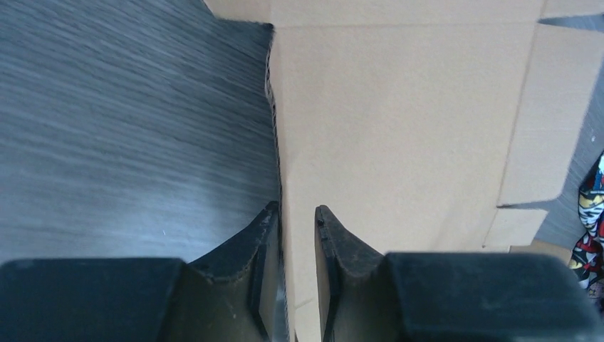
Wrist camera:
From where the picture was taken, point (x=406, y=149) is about 0.237 m away.
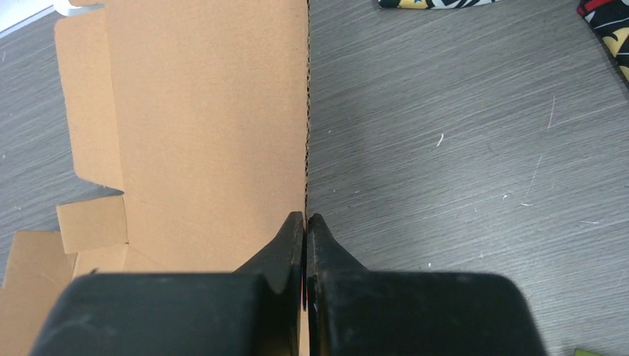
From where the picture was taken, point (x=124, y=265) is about 0.333 m away.
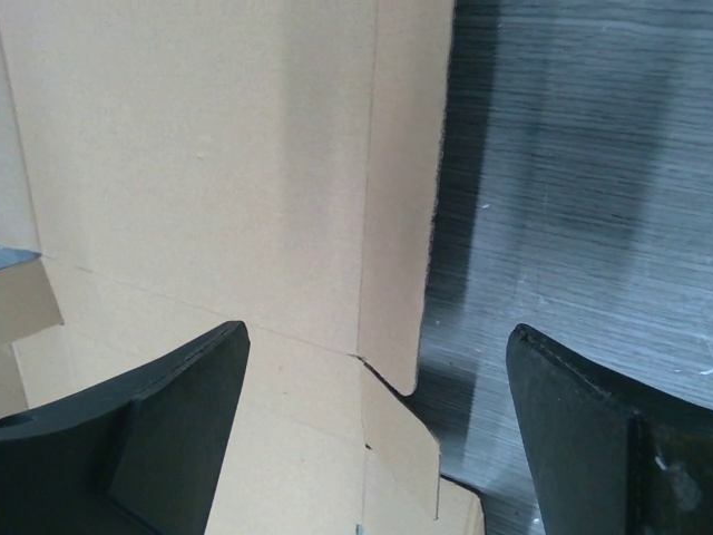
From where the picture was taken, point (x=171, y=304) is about 0.302 m away.
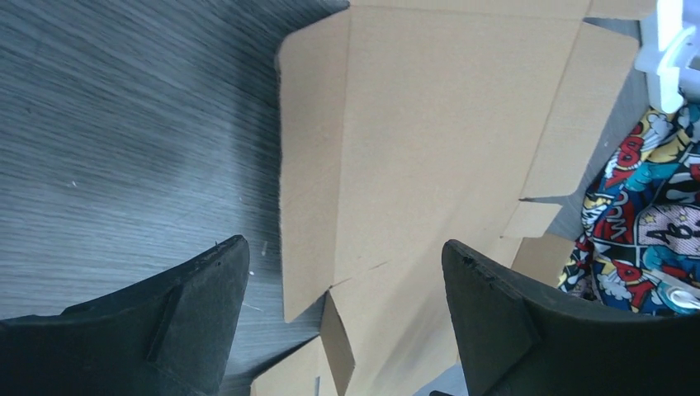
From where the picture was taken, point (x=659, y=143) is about 0.551 m away.
